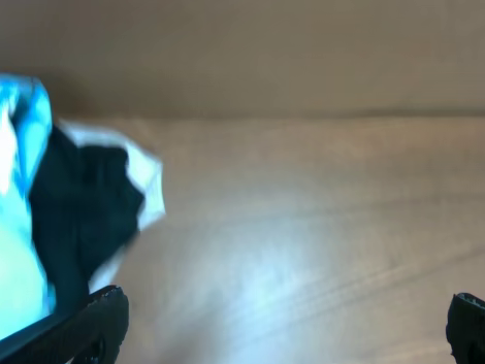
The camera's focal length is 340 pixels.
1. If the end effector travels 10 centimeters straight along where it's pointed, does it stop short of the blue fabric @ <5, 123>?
yes
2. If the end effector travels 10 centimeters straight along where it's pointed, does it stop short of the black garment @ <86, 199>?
yes
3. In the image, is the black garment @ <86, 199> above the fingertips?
yes
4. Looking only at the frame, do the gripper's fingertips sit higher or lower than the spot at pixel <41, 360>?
higher
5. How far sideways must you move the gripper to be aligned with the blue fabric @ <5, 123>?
211 millimeters left
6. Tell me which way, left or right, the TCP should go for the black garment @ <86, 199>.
left
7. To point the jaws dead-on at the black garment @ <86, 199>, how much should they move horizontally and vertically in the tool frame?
187 millimeters left, 73 millimeters down
